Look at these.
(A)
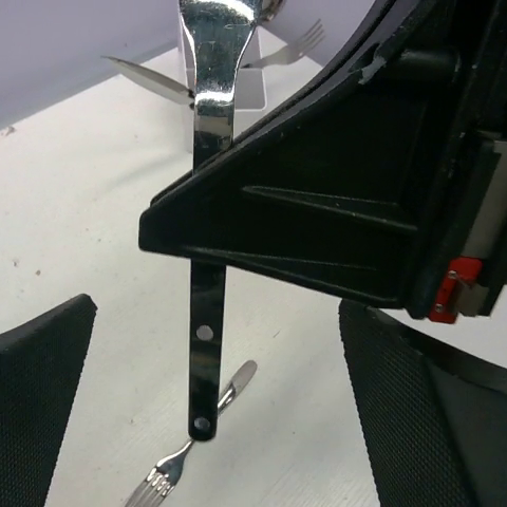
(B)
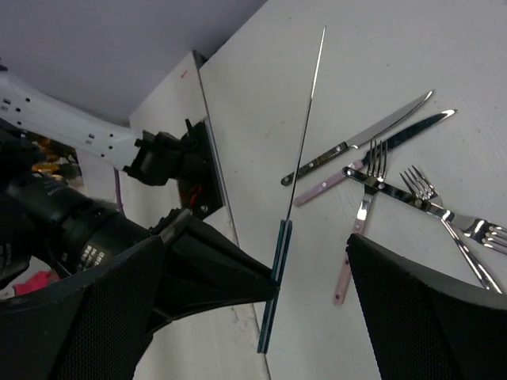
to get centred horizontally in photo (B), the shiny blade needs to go left.
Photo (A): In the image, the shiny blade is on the left.
